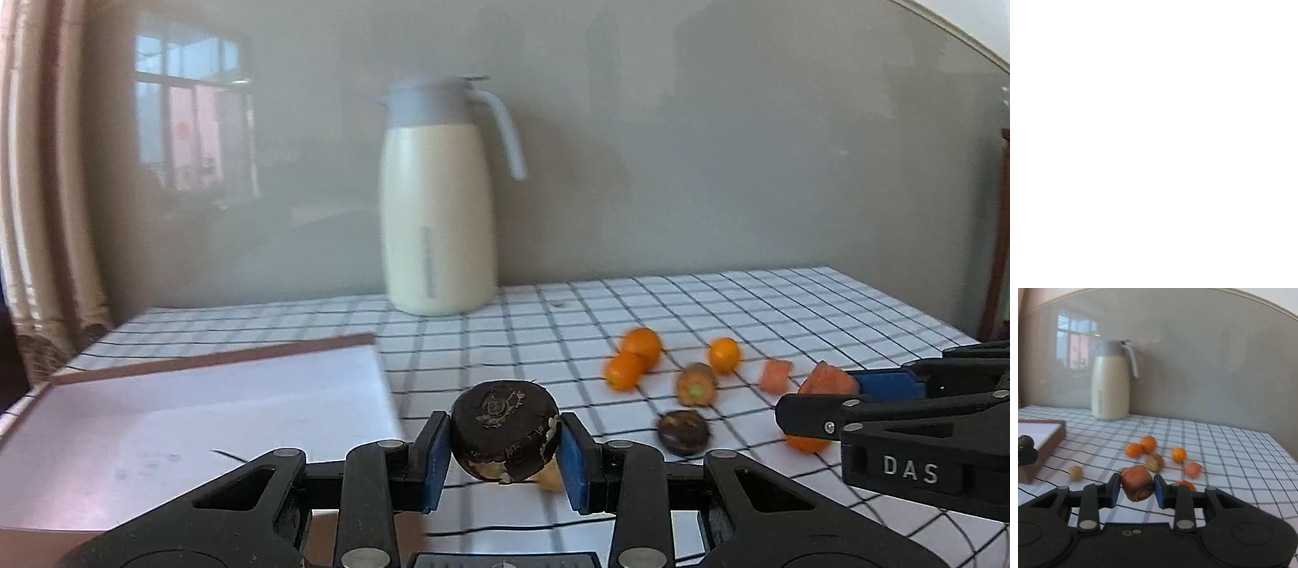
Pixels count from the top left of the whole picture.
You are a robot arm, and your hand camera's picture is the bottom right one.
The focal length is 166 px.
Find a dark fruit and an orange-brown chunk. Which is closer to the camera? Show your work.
Dark fruit: at (1022, 442), depth ~ 16.9 cm
Orange-brown chunk: at (1137, 482), depth ~ 12.9 cm
Comparison: 12.9 < 16.9
Closer: orange-brown chunk
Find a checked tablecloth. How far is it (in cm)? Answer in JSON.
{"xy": [1240, 456], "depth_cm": 36.9}
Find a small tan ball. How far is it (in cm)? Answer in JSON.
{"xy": [1076, 471], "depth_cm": 26.8}
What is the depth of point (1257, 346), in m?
0.421
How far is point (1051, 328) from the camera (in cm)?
58.3
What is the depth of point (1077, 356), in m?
0.613
